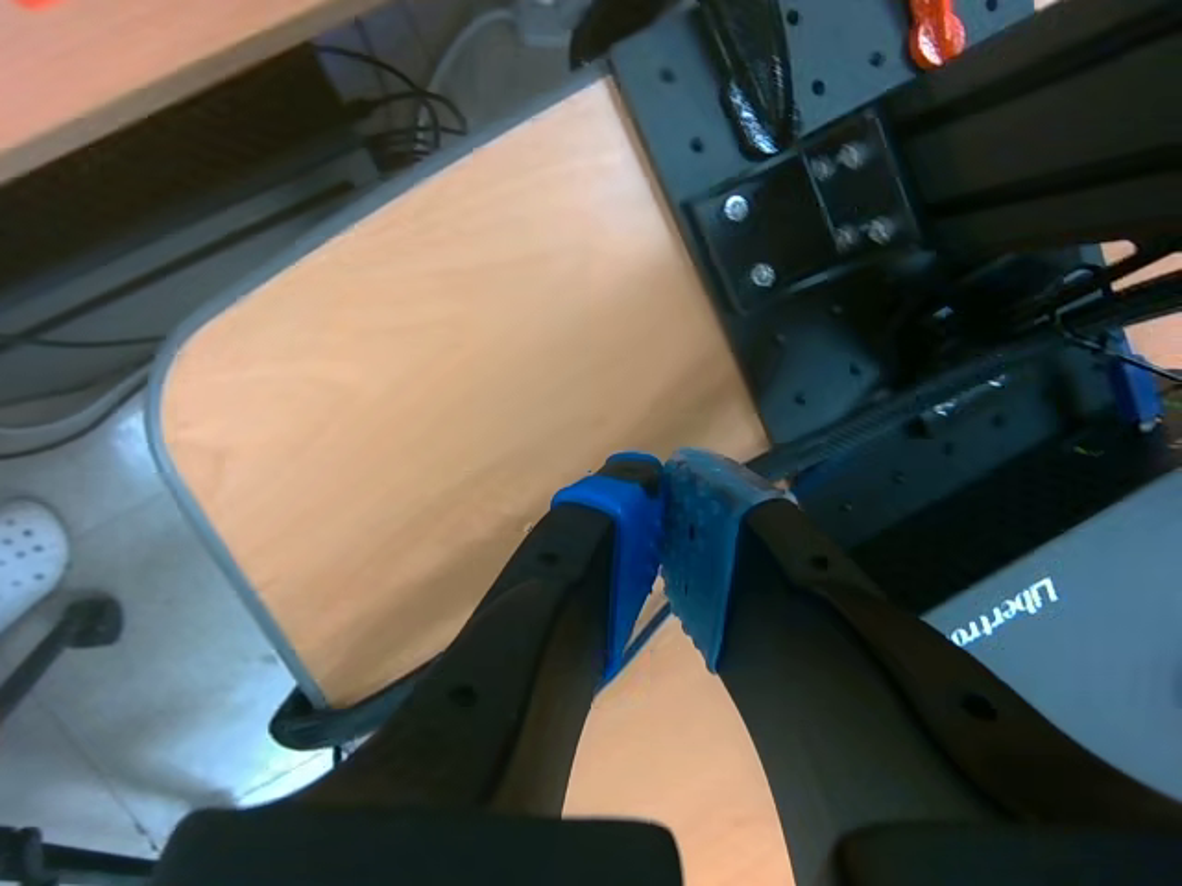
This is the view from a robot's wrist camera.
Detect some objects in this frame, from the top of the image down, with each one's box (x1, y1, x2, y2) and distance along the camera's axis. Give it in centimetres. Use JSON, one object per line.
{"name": "red screwdriver", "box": [909, 0, 966, 68], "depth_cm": 31.1}
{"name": "black perforated metal plate", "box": [609, 0, 1032, 443], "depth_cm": 33.5}
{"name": "black metal bracket", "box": [685, 109, 923, 314], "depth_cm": 30.6}

